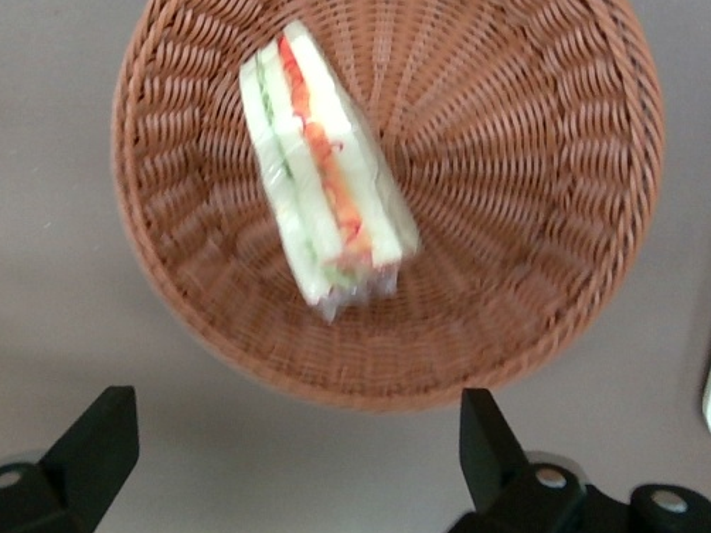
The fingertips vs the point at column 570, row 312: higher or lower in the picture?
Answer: lower
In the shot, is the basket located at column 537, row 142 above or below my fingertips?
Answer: above
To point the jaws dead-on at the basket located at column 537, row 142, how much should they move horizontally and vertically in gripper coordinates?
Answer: right by 127 mm, up by 70 mm
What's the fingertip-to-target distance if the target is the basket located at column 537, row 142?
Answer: 226 mm
